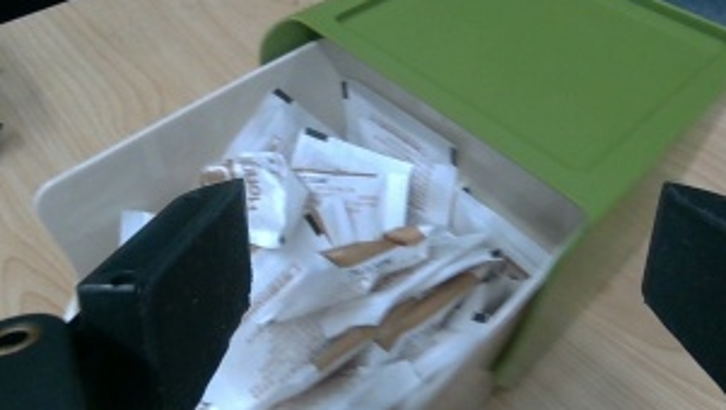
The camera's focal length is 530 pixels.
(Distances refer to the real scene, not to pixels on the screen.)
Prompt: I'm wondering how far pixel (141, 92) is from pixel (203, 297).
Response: The distance is about 34.7 cm.

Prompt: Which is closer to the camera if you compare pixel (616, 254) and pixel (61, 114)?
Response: Pixel (616, 254).

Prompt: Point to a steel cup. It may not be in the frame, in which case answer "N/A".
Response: N/A

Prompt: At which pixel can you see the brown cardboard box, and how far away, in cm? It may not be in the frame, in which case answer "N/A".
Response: N/A

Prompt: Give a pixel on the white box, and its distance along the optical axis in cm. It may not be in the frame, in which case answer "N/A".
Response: (90, 182), 18.5 cm

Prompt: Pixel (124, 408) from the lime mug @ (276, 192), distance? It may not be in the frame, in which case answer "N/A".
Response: N/A

